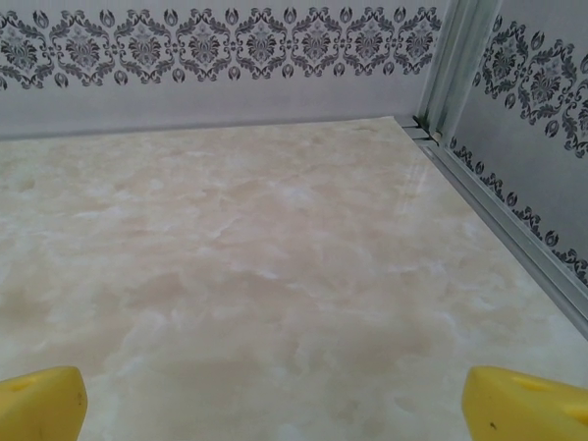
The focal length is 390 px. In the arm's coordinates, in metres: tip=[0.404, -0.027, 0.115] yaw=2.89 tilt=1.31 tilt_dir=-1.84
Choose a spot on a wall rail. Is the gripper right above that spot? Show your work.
Wall rail: pixel (495, 201)
Going straight down, the gripper lands: below the picture
Error right in the picture ~ 0.243 m
Error up in the picture ~ 0.284 m
Picture right, in the arm's axes = (cos(yaw), sin(yaw)) = (cos(2.89), sin(2.89)) = (-0.969, 0.249)
Picture up, in the arm's axes = (-sin(yaw), cos(yaw)) = (-0.249, -0.969)
Move = error right * picture right + error up * picture up = 0.243 * (-0.969, 0.249) + 0.284 * (-0.249, -0.969) = (-0.306, -0.215) m
Goal = tip + move = (0.404, -0.027) + (-0.306, -0.215) = (0.098, -0.242) m
Distance to move = sqrt((-0.306)**2 + (-0.215)**2) = 0.374 m
Lined up (within 0.02 m)? 0.374 >= 0.02, so no
